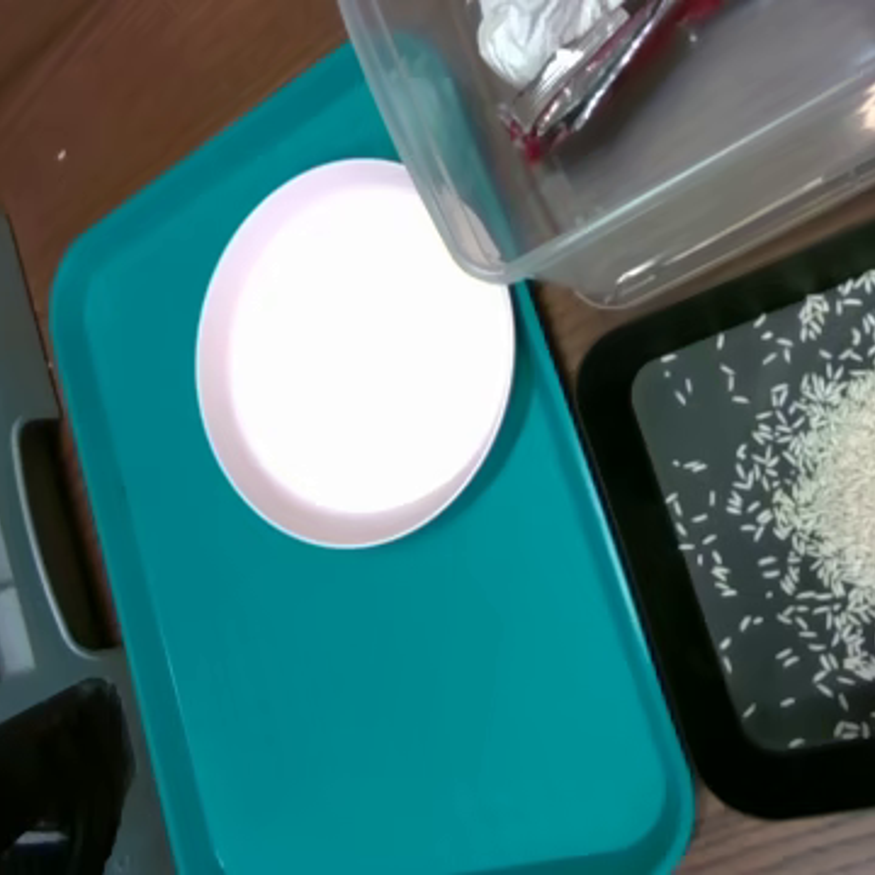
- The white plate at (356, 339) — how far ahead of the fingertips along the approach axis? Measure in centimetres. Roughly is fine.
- The white plate at (356, 339): 31 cm.
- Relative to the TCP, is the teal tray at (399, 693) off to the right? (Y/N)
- N
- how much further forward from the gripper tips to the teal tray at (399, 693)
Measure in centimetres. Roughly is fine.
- Close to 23 cm.
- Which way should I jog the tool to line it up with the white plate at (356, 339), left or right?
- The answer is left.
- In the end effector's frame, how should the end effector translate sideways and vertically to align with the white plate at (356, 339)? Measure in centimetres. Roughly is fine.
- You'd move 8 cm to the left and 5 cm down.
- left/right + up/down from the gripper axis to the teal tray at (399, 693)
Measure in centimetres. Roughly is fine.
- In the tool frame, pointing the fingers straight at the teal tray at (399, 693) calls for a shift of 5 cm to the left and 21 cm down.
